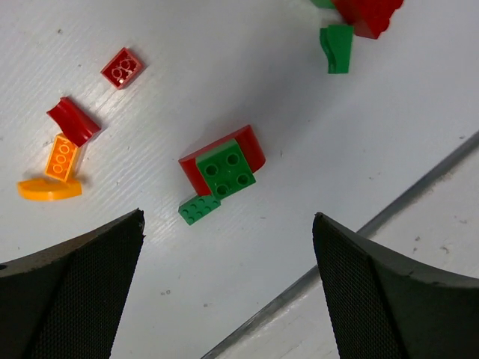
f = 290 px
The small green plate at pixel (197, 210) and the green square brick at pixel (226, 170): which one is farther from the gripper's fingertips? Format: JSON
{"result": "small green plate"}
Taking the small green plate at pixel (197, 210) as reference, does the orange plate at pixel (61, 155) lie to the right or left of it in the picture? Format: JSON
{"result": "left"}
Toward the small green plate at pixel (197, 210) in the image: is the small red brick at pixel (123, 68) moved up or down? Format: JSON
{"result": "down"}
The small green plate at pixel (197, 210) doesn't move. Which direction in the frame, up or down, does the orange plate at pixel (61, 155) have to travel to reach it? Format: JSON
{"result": "down"}
